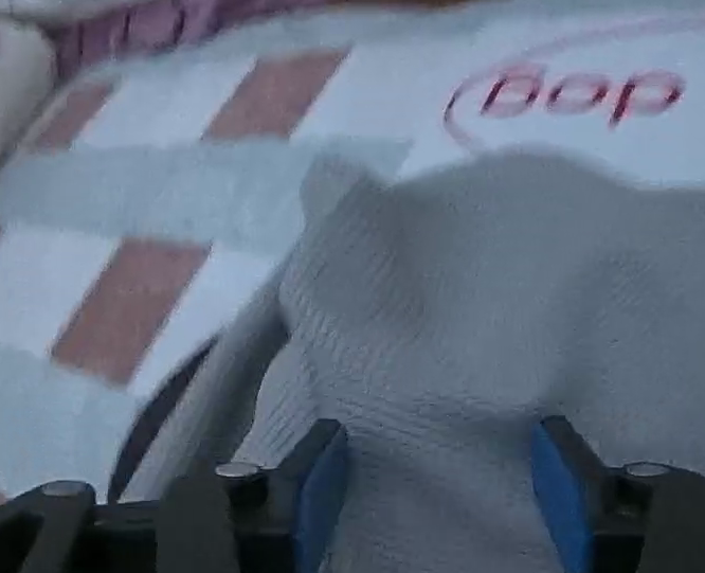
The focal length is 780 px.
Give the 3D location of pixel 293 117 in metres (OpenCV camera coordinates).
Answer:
(-0.028, -0.078, 0.361)

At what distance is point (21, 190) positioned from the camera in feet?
1.549

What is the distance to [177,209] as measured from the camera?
14.18 inches

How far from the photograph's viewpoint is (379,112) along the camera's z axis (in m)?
0.328

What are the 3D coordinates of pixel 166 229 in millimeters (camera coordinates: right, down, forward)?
(-86, -26, 355)

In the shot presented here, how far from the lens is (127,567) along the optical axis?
90 millimetres

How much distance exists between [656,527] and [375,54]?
317 millimetres

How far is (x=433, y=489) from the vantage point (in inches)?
5.69

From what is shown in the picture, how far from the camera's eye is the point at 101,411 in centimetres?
29.6

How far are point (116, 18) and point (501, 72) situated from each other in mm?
337

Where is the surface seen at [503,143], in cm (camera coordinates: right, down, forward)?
(5.4, -5.2, 27.8)

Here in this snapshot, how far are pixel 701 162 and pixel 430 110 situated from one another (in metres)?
0.120

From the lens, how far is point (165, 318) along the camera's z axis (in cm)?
31.2

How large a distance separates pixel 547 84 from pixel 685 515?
23.6 cm

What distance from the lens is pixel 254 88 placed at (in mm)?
399

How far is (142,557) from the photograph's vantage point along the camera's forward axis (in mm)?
90

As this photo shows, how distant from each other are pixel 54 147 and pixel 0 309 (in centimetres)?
14.3
